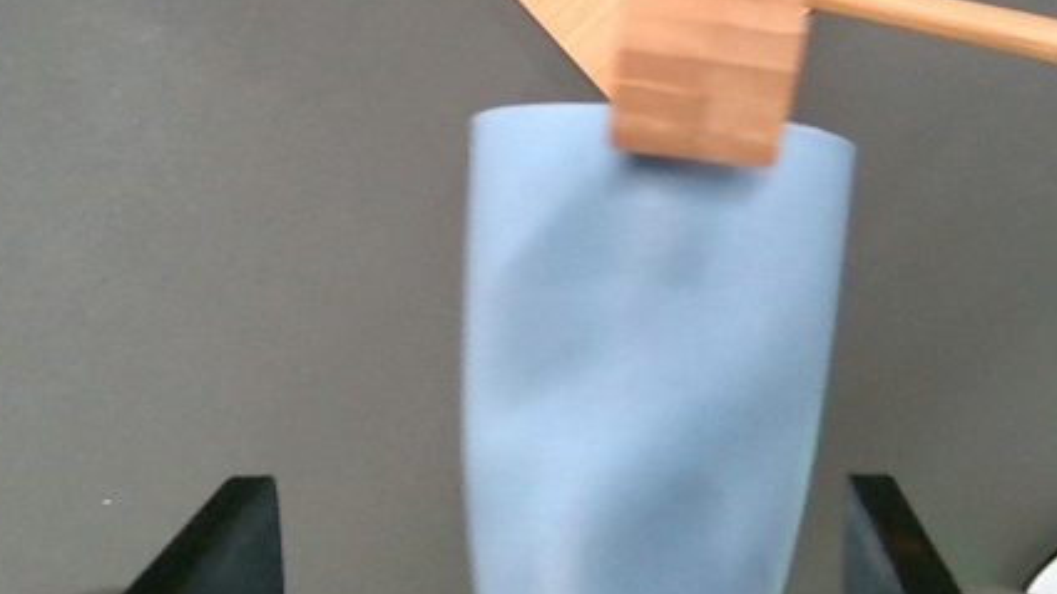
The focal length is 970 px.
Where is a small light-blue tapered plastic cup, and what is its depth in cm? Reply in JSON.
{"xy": [652, 297], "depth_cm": 15.7}
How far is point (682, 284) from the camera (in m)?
0.157
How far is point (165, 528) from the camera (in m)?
0.588
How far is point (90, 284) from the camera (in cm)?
53.7
